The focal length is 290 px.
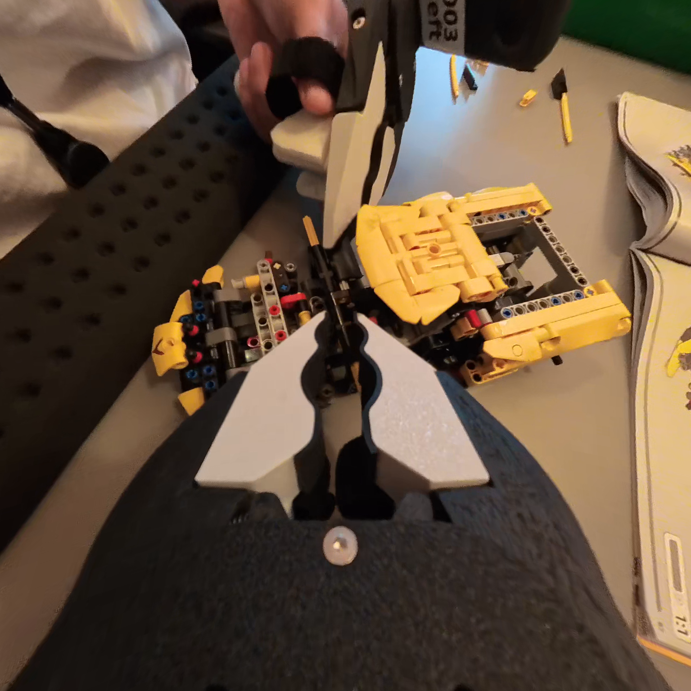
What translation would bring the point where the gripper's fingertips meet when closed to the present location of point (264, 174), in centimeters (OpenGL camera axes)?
(-6.2, 11.7, -7.3)

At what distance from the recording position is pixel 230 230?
206mm

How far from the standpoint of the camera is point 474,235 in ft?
0.489

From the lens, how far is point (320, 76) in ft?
0.486

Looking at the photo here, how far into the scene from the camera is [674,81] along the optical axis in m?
0.366

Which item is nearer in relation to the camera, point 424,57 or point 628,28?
point 424,57

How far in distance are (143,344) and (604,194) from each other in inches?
15.73

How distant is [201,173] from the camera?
0.207 meters

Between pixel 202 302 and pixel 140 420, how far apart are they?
0.240 ft

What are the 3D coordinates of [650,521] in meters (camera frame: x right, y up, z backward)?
(0.171, -0.099, -0.163)

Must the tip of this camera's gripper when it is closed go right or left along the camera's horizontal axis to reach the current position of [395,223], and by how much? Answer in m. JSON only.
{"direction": "right", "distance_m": 0.026}

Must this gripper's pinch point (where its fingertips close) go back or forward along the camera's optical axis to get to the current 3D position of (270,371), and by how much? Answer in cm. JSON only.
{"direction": "back", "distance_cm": 5.7}

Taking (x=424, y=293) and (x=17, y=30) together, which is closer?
(x=424, y=293)

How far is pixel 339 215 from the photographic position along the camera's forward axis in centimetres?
15.5

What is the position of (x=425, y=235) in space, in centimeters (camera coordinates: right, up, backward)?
(4.1, 5.6, -14.6)

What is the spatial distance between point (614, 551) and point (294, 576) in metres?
0.202

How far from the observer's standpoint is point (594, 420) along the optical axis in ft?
0.604

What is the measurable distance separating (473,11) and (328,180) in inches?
5.15

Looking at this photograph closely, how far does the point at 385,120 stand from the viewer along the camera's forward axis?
0.191 meters

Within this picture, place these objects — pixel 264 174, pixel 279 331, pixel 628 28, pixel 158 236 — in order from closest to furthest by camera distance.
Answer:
pixel 279 331, pixel 158 236, pixel 264 174, pixel 628 28

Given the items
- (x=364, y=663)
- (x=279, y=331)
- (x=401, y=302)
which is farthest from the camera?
(x=279, y=331)

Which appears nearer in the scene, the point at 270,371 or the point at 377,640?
the point at 377,640

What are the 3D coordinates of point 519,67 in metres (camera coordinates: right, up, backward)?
(0.104, 0.166, -0.173)

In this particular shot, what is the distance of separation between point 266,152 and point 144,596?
0.266 m

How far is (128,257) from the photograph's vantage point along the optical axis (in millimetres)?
176

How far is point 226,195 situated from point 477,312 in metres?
0.185

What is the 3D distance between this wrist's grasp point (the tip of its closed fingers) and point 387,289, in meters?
0.031
